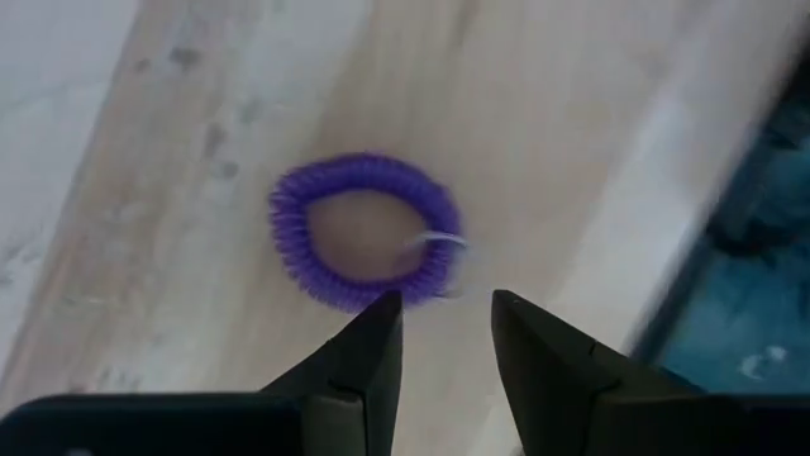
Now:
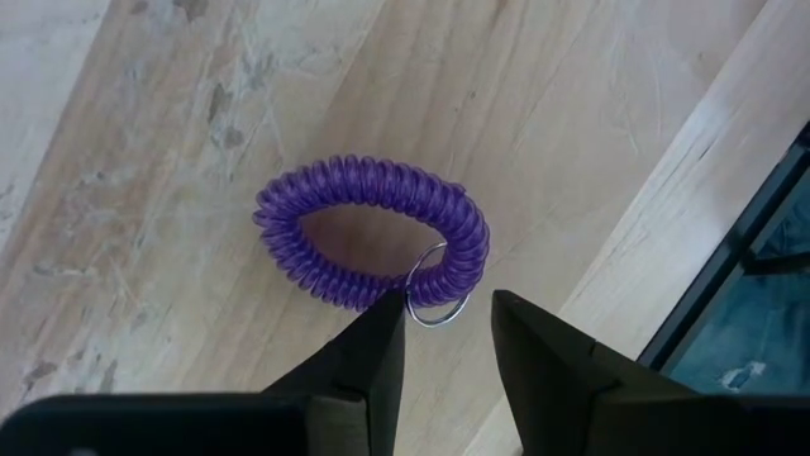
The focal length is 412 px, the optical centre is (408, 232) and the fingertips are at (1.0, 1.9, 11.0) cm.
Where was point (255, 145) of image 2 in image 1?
[249, 174]
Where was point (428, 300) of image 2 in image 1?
[421, 296]
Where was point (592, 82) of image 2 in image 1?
[553, 88]
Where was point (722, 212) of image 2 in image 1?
[691, 198]
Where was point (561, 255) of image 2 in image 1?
[543, 248]
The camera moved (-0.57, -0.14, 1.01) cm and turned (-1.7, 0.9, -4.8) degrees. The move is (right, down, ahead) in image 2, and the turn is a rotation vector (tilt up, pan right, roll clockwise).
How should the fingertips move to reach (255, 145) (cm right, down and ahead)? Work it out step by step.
Match in image 1: (249, 174)
Lens distortion: small
With the camera's turn undone = (249, 174) rotated by (1.7, -0.9, 4.8) degrees = (247, 148)
Shift in x = 247 - 255 = -8 px, too small to triangulate
Depth ≈ 9.5 cm
Right of the camera = (x - centre x) * depth / focal length = (255 - 408) * 9.5 / 412 = -3.5 cm
Down from the camera = (y - centre y) * depth / focal length = (145 - 232) * 9.5 / 412 = -2.0 cm
Offset = (right, down, depth) - fingertips = (-3.5, -2.0, 9.5) - (1.0, 1.9, 11.0) = (-4.5, -3.9, -1.5) cm
If I closed now, would that point be between the fingertips? no
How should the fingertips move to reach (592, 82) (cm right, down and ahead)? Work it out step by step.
Match in image 1: (553, 88)
Lens distortion: small
With the camera's turn undone = (553, 88) rotated by (1.7, -0.9, 4.8) degrees = (559, 88)
Shift in x = 559 - 592 = -33 px
Pixels from centre = 559 - 408 = 151 px
Depth = (focal length * move right - pixels from centre * move ahead) / shift = (412 * (-0.57) - 151 * 1.01) / (-33) = (-234.84 - 152.51) / (-33) = -387.35 / (-33) = 11.7 cm
Right of the camera = (x - centre x) * depth / focal length = (592 - 408) * 11.7 / 412 = 5.2 cm
Down from the camera = (y - centre y) * depth / focal length = (82 - 232) * 11.7 / 412 = -4.3 cm
Offset = (right, down, depth) - fingertips = (5.2, -4.3, 11.7) - (1.0, 1.9, 11.0) = (4.2, -6.2, 0.7) cm
If I closed now, would that point be between the fingertips? no
